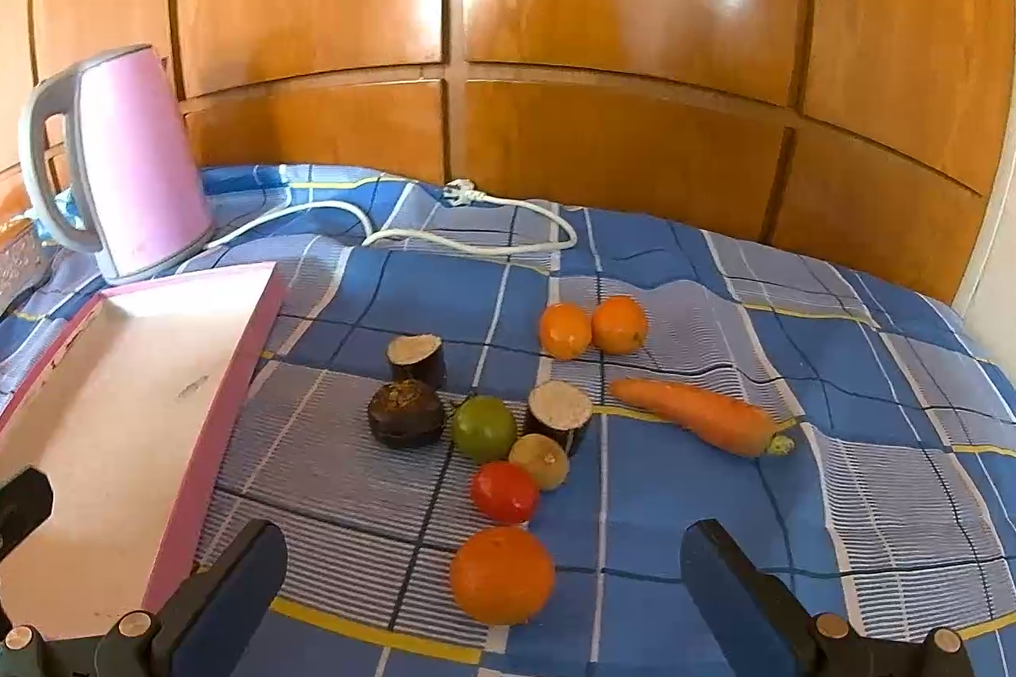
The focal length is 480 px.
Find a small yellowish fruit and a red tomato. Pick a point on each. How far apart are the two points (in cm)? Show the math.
Small yellowish fruit: at (539, 461), depth ≈ 21.9 cm
Red tomato: at (503, 492), depth ≈ 20.6 cm
Difference in the image plane ≈ 2.1 cm
Depth difference = 21.9 − 20.6 = 1.3 cm
Total distance = √(difference in the image plane² + depth difference²) = √(2.1² + 1.3²) = 2.5 cm
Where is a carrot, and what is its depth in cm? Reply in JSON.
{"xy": [700, 416], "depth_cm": 24.9}
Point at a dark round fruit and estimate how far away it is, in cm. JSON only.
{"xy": [406, 414], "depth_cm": 24.0}
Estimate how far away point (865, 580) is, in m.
0.171
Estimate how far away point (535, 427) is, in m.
0.237
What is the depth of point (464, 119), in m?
0.485
